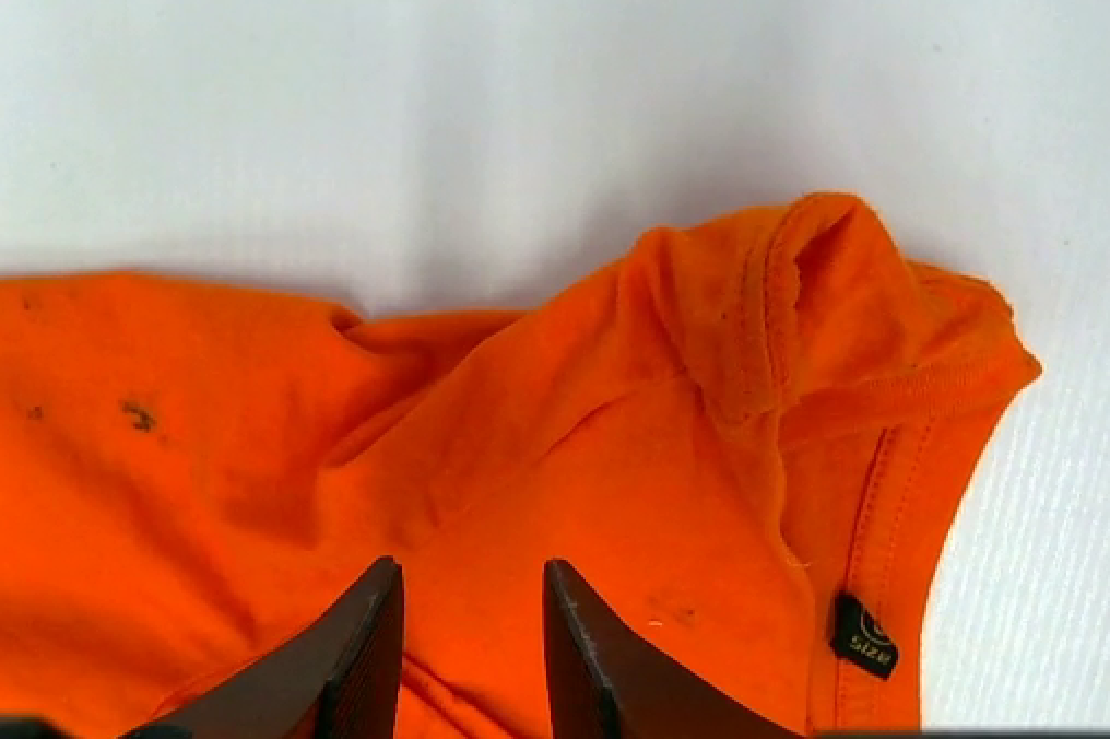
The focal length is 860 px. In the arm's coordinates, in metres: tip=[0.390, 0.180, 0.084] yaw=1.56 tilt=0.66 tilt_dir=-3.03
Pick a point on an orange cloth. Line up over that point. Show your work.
Orange cloth: at (75, 493)
Where the gripper would land: (497, 493)
Error right in the image ≈ -0.114 m
Error up in the image ≈ -0.006 m
Image right, in the arm's axes = (cos(yaw), sin(yaw)) = (cos(1.56), sin(1.56)) = (0.011, 1.000)
Image up, in the arm's axes = (-sin(yaw), cos(yaw)) = (-1.000, 0.011)
Move = error right × image right + error up × image up = -0.114 × (0.011, 1.000) + (-0.006) × (-1.000, 0.011) = (0.005, -0.114) m
Target = tip + move = (0.390, 0.180) + (0.005, -0.114) = (0.395, 0.066) m
Length of the move = √(0.005² + (-0.114)²) = 0.114 m
Lined up to begin with (within 0.02 m)? 0.114 ≥ 0.02, so no
